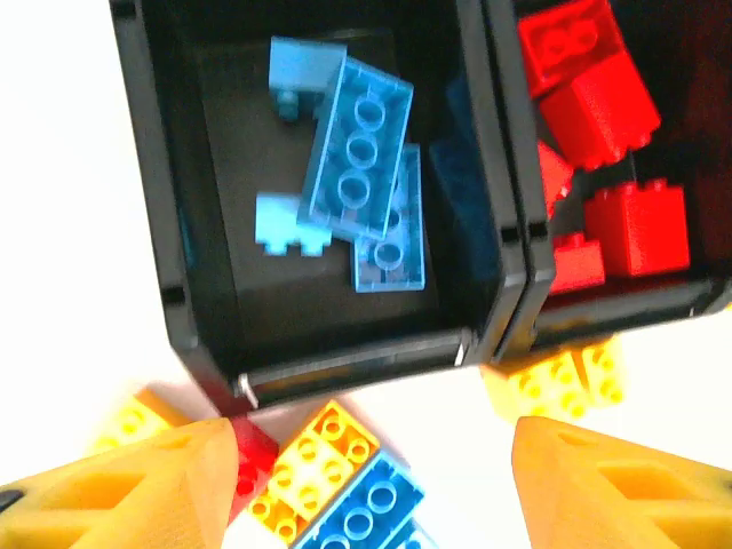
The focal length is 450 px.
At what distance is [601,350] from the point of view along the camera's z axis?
0.21 metres

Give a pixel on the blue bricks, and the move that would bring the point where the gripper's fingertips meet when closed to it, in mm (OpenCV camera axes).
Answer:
[366, 150], offset (-2, -84, 85)

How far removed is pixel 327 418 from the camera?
207 mm

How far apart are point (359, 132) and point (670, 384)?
8.77 inches

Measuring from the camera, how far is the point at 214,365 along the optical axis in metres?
0.15

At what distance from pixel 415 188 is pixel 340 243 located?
46mm

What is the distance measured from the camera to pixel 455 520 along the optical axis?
0.767 feet

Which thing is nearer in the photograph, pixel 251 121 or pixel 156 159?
pixel 156 159

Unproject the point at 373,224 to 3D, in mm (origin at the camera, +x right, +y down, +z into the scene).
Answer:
(3, -19, 175)

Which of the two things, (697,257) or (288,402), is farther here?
(697,257)

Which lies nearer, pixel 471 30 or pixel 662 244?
pixel 471 30

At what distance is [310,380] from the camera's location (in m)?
0.18

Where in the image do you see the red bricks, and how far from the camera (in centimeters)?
(595, 103), 20.7 centimeters

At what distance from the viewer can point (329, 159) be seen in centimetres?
17.8

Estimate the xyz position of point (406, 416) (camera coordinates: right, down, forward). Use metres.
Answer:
(0.020, 0.073, 0.230)

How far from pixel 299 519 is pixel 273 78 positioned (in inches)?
7.69

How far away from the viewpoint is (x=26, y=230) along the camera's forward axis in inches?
8.03

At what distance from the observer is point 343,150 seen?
17.6 cm

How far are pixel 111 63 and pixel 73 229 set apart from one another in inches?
3.13
